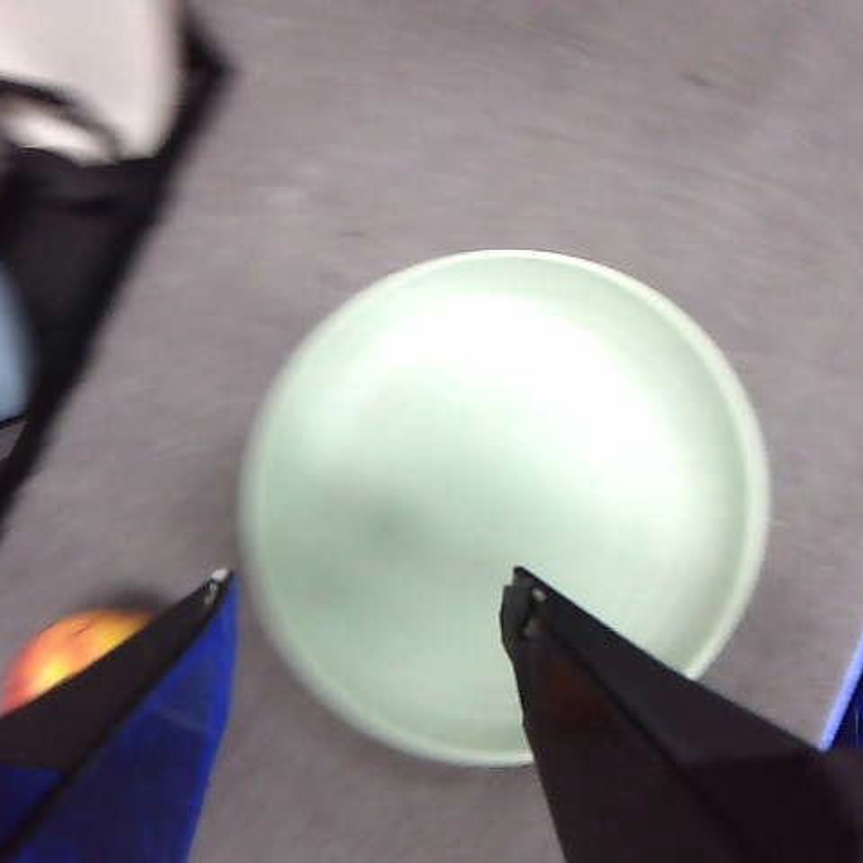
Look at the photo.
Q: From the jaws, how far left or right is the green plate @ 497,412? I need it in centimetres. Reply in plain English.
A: Taken left-right from the claw, the green plate @ 497,412 is located 5.3 centimetres right.
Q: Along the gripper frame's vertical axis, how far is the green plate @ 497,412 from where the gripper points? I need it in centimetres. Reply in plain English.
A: The up/down move of the end effector in its own frame that lines it up with the green plate @ 497,412 is 4.1 centimetres down.
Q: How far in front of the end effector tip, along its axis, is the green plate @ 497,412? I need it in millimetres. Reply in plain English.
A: Only counting the approach direction, the green plate @ 497,412 is forward of the fingertip plane by 213 millimetres.
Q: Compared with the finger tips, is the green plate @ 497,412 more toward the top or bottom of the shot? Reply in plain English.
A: The green plate @ 497,412 is nearer the top of the shot than the finger tips.
